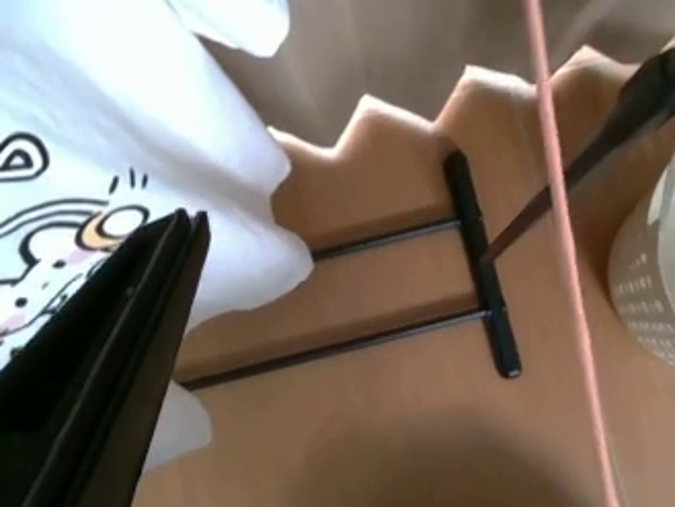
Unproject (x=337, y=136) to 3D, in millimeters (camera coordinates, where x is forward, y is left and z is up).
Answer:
(1154, -7, 200)

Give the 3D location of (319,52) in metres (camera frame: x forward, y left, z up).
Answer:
(0.853, 0.018, 0.254)

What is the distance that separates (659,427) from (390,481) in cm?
46.8

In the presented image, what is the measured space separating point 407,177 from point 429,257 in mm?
151

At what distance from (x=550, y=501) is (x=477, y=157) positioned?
612 millimetres

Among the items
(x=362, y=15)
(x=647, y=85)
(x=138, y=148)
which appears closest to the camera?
(x=647, y=85)

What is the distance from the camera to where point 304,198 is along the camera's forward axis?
1206 mm

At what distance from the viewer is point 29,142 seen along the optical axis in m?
0.354

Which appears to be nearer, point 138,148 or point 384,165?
point 138,148

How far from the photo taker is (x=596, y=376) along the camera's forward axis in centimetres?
111.4

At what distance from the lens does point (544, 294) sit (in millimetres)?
1144

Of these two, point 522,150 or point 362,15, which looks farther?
point 522,150

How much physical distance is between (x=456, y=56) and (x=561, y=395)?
1.940ft

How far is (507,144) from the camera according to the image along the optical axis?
1194 millimetres

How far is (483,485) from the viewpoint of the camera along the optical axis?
3.618 ft

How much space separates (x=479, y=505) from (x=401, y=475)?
0.460ft

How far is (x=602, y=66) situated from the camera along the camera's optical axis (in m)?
1.199

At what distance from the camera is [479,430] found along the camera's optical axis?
1118 millimetres

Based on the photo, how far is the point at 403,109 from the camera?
117.6cm

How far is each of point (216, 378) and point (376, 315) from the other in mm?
290

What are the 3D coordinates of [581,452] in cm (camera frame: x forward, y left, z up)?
(109.7, -41.9, -33.9)

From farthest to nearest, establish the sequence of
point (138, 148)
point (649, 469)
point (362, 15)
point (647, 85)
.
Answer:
point (649, 469), point (362, 15), point (138, 148), point (647, 85)

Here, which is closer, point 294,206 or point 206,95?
point 206,95
